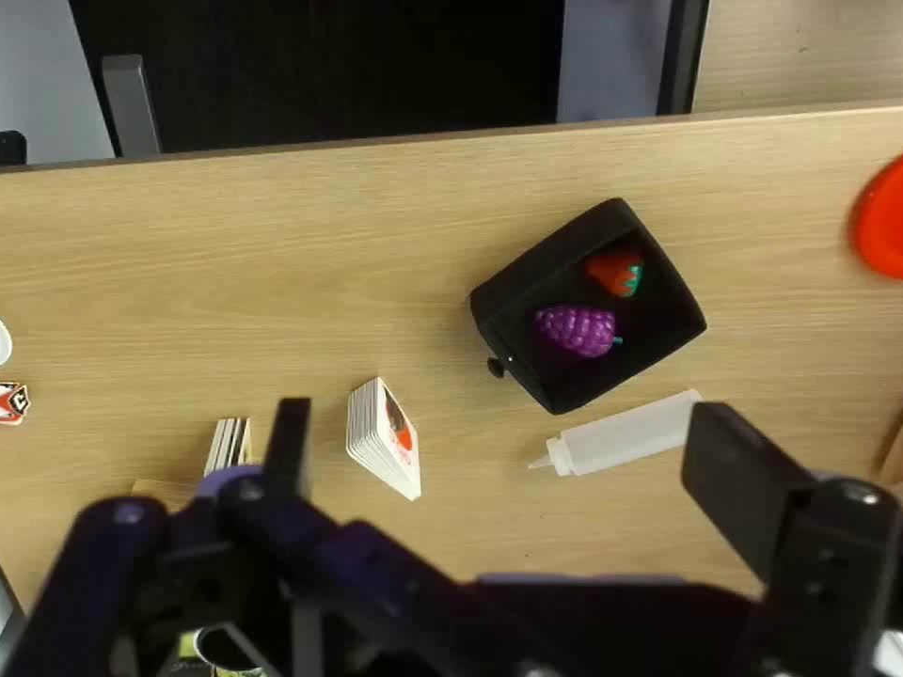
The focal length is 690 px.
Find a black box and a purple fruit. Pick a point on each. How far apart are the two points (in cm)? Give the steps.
Black box: pixel (544, 280), depth ≈ 60.8 cm
Purple fruit: pixel (581, 327), depth ≈ 66.3 cm
Difference across the image ≈ 6.4 cm
Depth difference = 66.3 − 60.8 = 5.5 cm
Total distance = √(difference across the image² + depth difference²) = √(6.4² + 5.5²) = 8.4 cm
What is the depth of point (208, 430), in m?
0.781
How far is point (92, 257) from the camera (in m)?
0.668
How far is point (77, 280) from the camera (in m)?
0.682
